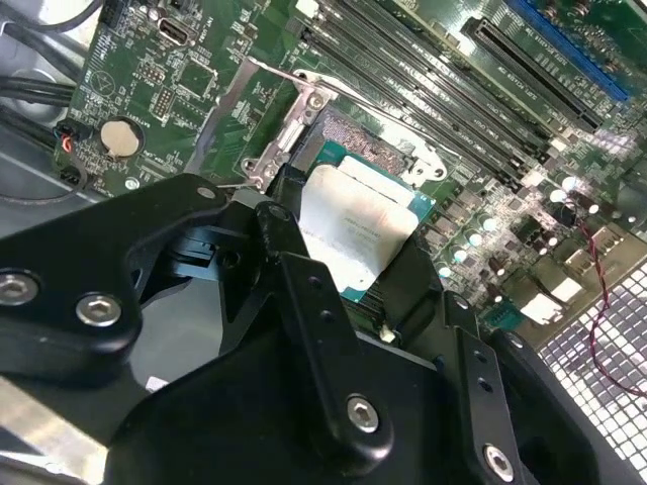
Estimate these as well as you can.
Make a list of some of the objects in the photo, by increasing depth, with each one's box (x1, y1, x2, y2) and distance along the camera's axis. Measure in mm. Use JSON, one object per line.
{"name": "black RAM slot", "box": [464, 18, 603, 133], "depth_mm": 194}
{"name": "metal mesh panel", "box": [540, 264, 647, 482], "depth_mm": 197}
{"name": "blue expansion slot", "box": [504, 0, 629, 102], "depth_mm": 202}
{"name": "black cable", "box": [4, 23, 82, 82], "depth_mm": 216}
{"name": "black cable", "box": [0, 76, 76, 96], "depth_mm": 216}
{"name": "green motherboard", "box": [70, 0, 647, 327], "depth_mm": 218}
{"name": "black cable", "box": [0, 88, 72, 108], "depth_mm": 218}
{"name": "black cable", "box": [0, 151, 89, 206], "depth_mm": 221}
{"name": "black cable", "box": [0, 106, 58, 150], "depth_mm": 228}
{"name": "black cable", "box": [0, 117, 56, 154], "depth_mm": 233}
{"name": "dark red wire", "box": [579, 221, 647, 397], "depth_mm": 238}

